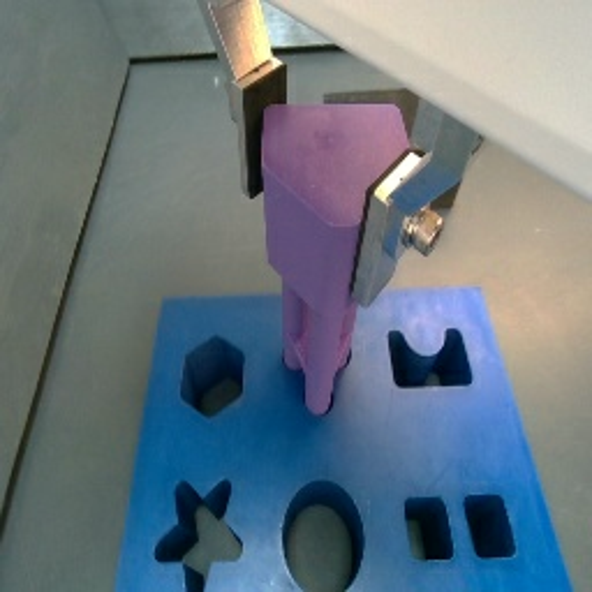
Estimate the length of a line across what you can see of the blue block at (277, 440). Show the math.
True size ~ 22.5 cm
Endpoints: (142, 440), (523, 440)
Size in pixels = 523 - 142 = 381 px
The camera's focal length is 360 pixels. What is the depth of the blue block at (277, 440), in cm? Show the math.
Depth = focal length * true size / size in pixels = 360 * 22.5 / 381 = 21.3 cm
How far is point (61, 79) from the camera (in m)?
0.379
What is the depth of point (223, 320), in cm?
25.0
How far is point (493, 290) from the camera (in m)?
0.315
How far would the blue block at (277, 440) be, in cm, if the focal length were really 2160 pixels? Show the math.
Depth = focal length * true size / size in pixels = 2160 * 22.5 / 381 = 127.6 cm
